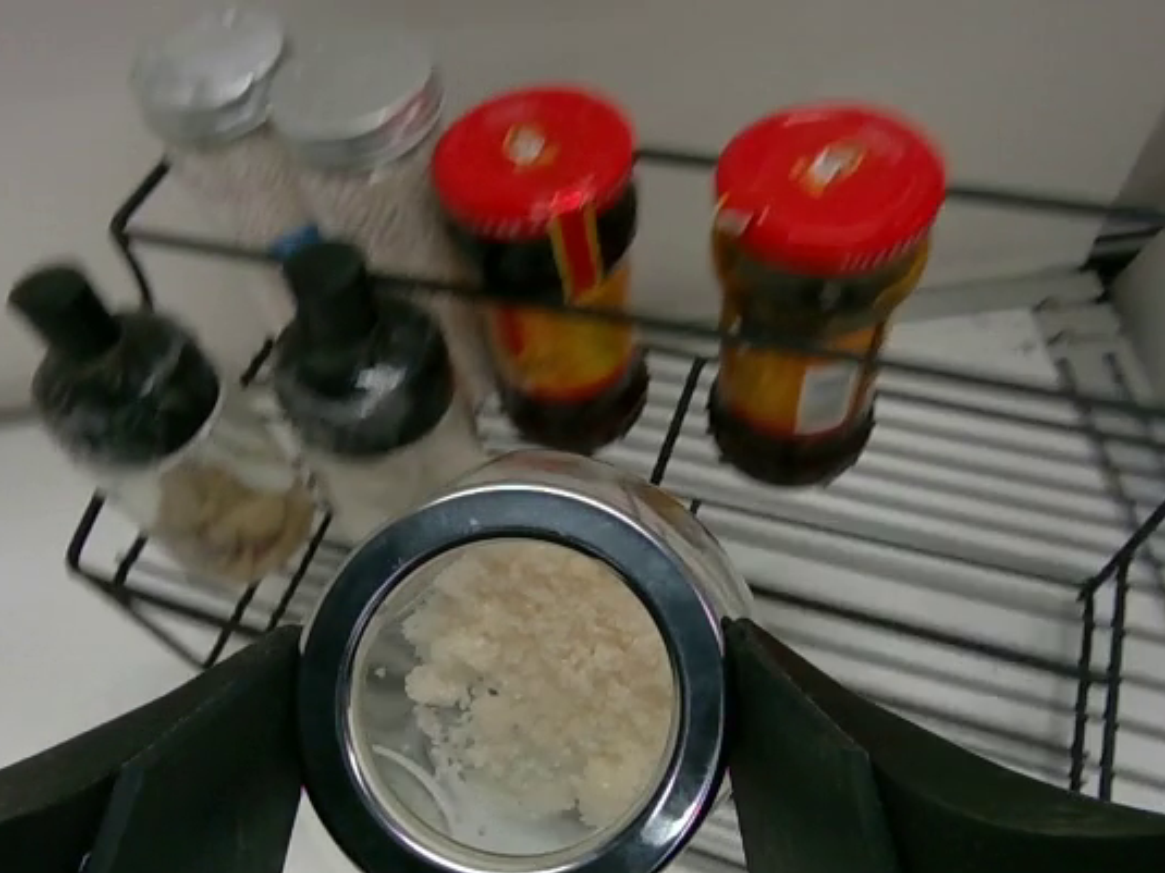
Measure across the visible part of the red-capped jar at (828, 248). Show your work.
True size ≈ 13.3 cm
Edges: (825, 480), (830, 106)
Size in the image = √((830 − 825)² + (480 − 106)²) = 374 px
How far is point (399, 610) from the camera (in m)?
0.14
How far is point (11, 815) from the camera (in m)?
0.07
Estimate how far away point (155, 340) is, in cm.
28.3
